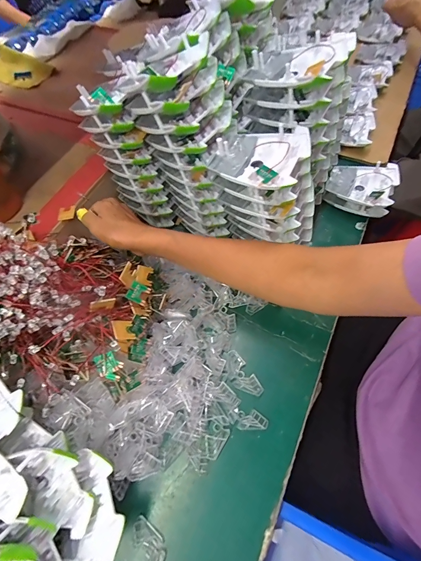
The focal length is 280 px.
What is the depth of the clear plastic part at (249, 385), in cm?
38.6
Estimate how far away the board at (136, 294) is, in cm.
36.1
